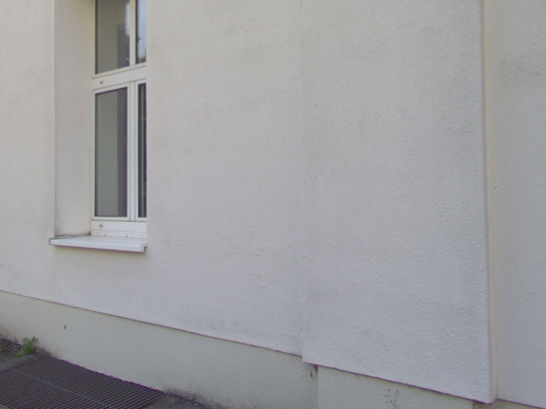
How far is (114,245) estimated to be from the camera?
4.33 meters

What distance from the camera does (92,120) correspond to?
178 inches

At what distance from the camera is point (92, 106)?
178 inches

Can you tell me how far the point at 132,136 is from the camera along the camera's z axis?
13.8 feet

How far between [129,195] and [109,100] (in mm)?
868

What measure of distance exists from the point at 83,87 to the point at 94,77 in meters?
0.14

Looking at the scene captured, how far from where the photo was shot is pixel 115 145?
4838 mm

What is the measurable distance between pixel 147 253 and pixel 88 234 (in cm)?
79

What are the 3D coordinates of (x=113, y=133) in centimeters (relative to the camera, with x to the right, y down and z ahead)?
(-156, -68, 487)

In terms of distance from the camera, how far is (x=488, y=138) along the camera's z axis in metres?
2.39

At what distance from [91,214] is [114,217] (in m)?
0.30

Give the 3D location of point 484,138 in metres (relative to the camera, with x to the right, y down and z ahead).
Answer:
(0.91, -0.28, 2.40)

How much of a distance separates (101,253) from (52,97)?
1.39 metres

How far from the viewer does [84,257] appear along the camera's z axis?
445cm

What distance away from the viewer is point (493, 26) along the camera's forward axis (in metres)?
2.37

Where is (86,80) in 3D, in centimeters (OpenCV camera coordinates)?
(-169, -109, 446)

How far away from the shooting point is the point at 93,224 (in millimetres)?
4500
